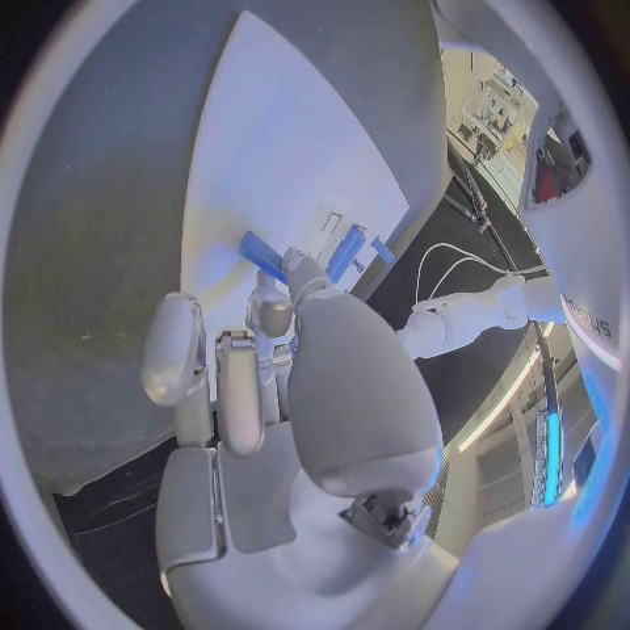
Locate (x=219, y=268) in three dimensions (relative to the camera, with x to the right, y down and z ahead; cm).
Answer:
(-6.6, -2.7, 12.0)

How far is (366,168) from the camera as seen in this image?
0.152 metres

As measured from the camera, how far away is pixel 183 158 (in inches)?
2.36

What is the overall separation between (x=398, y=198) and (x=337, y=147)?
0.195 metres

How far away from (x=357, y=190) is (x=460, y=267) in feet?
2.343

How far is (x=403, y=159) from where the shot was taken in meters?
0.183

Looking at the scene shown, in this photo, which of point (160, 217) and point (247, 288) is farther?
point (247, 288)

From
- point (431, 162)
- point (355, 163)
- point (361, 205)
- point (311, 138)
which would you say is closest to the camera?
point (311, 138)

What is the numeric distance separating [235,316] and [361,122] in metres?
0.186

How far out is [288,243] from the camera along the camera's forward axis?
0.154m

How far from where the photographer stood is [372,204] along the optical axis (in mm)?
207

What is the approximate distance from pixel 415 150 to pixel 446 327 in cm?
31.9

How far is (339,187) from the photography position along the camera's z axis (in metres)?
0.147

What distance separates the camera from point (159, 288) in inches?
3.72

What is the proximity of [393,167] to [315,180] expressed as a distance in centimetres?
13.2

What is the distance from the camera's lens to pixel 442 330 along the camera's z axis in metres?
0.347

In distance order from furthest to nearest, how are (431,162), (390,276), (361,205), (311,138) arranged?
(390,276) → (431,162) → (361,205) → (311,138)

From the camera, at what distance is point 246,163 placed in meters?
0.082

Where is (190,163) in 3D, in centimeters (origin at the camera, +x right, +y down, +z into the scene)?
(-5.9, -6.0, 6.4)

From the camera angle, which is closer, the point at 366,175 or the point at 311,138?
the point at 311,138

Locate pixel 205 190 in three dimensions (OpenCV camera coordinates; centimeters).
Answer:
(-5.6, -5.3, 7.7)

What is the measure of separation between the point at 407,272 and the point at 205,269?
31.18 inches
